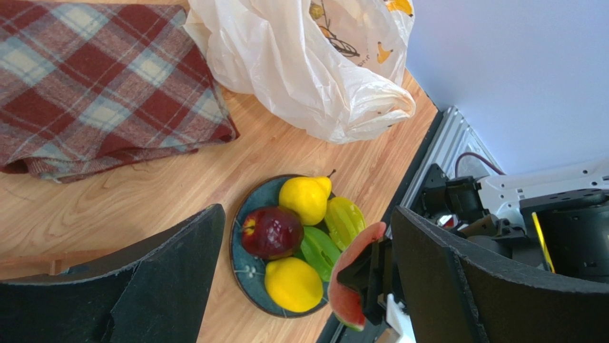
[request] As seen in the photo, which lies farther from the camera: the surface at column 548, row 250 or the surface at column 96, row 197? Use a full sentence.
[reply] Ranking the surface at column 548, row 250 and the surface at column 96, row 197 by depth, the farther comes out as the surface at column 96, row 197.
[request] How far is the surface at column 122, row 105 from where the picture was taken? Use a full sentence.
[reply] The surface at column 122, row 105 appears at a camera distance of 14.7 inches.
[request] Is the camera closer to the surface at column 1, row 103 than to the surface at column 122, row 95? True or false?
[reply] true
